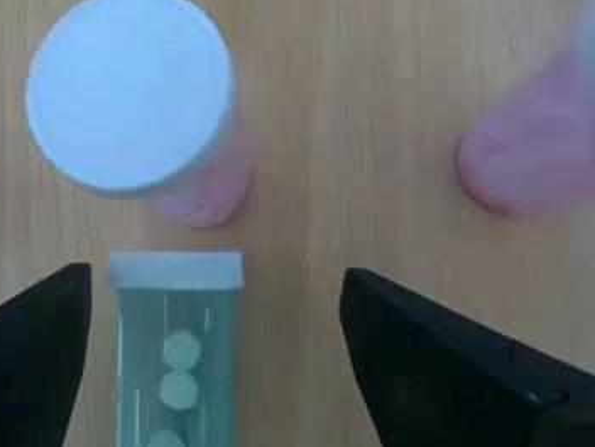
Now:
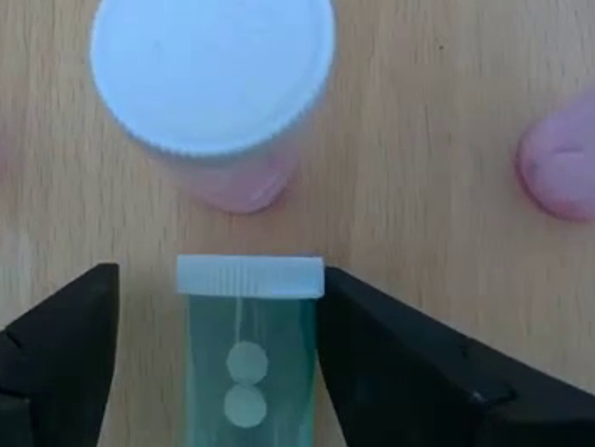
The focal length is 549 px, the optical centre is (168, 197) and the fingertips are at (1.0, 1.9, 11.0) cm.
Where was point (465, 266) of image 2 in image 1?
[415, 263]
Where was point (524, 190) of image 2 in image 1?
[464, 190]
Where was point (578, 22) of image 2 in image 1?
[507, 32]
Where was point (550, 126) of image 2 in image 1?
[479, 129]
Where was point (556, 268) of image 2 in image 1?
[498, 260]
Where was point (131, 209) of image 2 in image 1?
[104, 226]
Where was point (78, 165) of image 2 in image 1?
[54, 189]
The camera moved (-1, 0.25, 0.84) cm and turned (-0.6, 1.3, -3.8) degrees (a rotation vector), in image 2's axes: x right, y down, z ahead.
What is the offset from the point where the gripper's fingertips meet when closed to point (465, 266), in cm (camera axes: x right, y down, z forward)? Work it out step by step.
Same point in image 1: (415, 263)
Lens distortion: small
Corrected for the turn = (415, 263) rotated by (0.6, -1.3, 3.8) degrees = (395, 272)
Parallax in x = 395 - 465 = -70 px
Pixels from centre = 395 - 168 = 227 px
Depth = (focal length * move right - pixels from centre * move ahead) / parallax = (549 * (-1) - 227 * 0.84) / (-70) = (-549 - 190.68) / (-70) = -739.68 / (-70) = 10.6 cm
Right of the camera = (x - centre x) * depth / focal length = (465 - 168) * 10.6 / 549 = 5.7 cm
Down from the camera = (y - centre y) * depth / focal length = (266 - 197) * 10.6 / 549 = 1.3 cm
Offset = (right, down, depth) - fingertips = (5.7, 1.3, 10.6) - (1.0, 1.9, 11.0) = (4.7, -0.6, -0.4) cm
Between the fingers? maybe
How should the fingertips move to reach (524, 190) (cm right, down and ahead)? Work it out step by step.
Same point in image 1: (464, 190)
Lens distortion: small
Corrected for the turn = (464, 190) rotated by (0.6, -1.3, 3.8) degrees = (448, 203)
Parallax in x = 448 - 524 = -76 px
Pixels from centre = 448 - 168 = 280 px
Depth = (focal length * move right - pixels from centre * move ahead) / parallax = (549 * (-1) - 280 * 0.84) / (-76) = (-549 - 235.2) / (-76) = -784.2 / (-76) = 10.3 cm
Right of the camera = (x - centre x) * depth / focal length = (524 - 168) * 10.3 / 549 = 6.7 cm
Down from the camera = (y - centre y) * depth / focal length = (190 - 197) * 10.3 / 549 = -0.1 cm
Offset = (right, down, depth) - fingertips = (6.7, -0.1, 10.3) - (1.0, 1.9, 11.0) = (5.7, -2.0, -0.7) cm
Between the fingers? no
